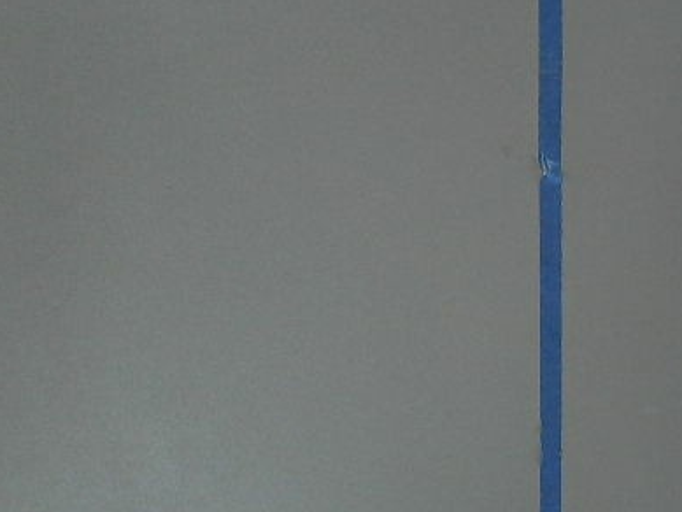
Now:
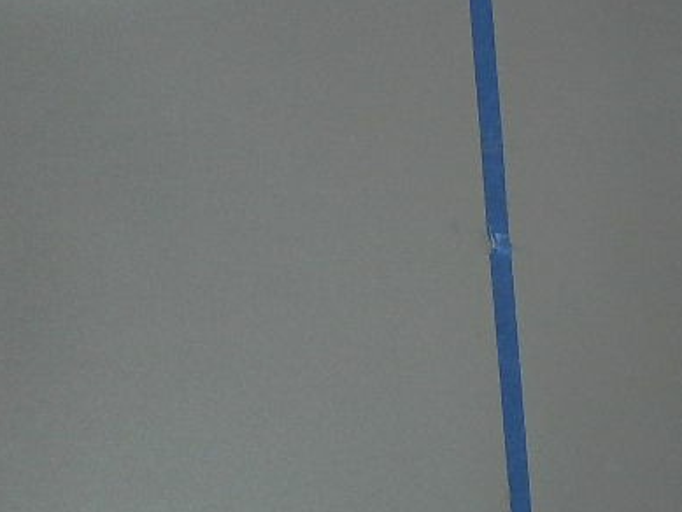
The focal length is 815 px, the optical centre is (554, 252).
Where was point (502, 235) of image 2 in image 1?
[554, 163]
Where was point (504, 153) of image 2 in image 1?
[562, 76]
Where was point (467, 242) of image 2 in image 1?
[516, 168]
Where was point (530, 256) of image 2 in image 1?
[581, 187]
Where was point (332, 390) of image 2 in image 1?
[366, 310]
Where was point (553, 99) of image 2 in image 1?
[618, 22]
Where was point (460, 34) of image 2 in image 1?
out of view
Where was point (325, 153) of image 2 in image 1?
[375, 62]
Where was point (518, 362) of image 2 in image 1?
[559, 295]
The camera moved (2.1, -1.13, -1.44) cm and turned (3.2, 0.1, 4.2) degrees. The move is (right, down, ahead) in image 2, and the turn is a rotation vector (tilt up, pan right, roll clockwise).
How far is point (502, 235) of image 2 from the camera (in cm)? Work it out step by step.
In image 1: (554, 163)
Lens distortion: small
With the camera's turn undone = (554, 163) rotated by (-3.2, -0.1, -4.2) degrees = (548, 209)
Parallax in x = 548 - 502 = 46 px
Pixels from centre = 548 - 554 = -6 px
Depth = (focal length * move right - pixels from centre * move ahead) / parallax = (815 * 2.1 - (-6) * (-1.44)) / 46 = (1711.5 - 8.64) / 46 = 1702.86 / 46 = 37.0 cm
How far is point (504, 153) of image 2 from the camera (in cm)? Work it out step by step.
In image 1: (562, 76)
Lens distortion: small
With the camera's turn undone = (562, 76) rotated by (-3.2, -0.1, -4.2) degrees = (549, 123)
Parallax in x = 549 - 504 = 45 px
Pixels from centre = 549 - 554 = -5 px
Depth = (focal length * move right - pixels from centre * move ahead) / parallax = (815 * 2.1 - (-5) * (-1.44)) / 45 = (1711.5 - 7.2) / 45 = 1704.3 / 45 = 37.9 cm
